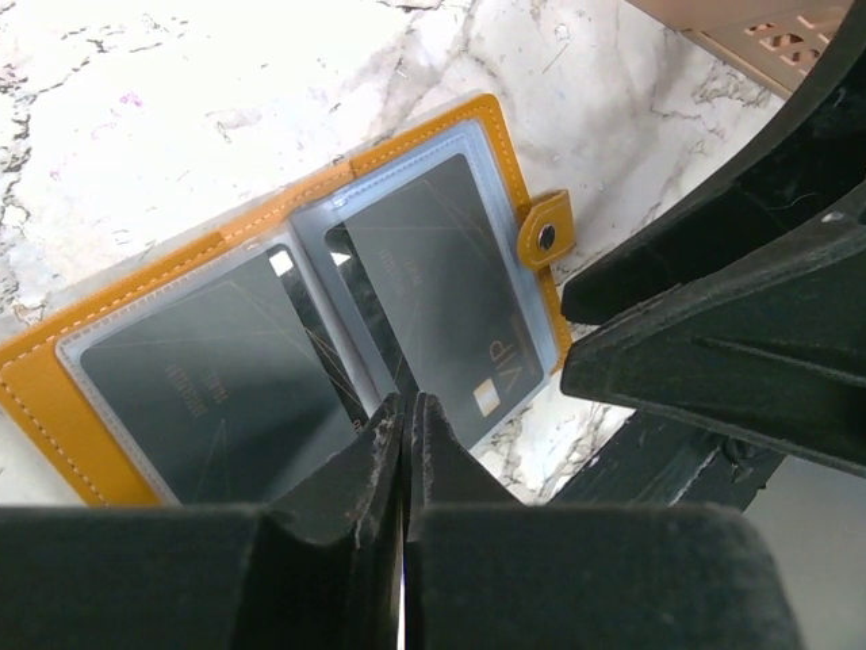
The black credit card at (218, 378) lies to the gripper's left.
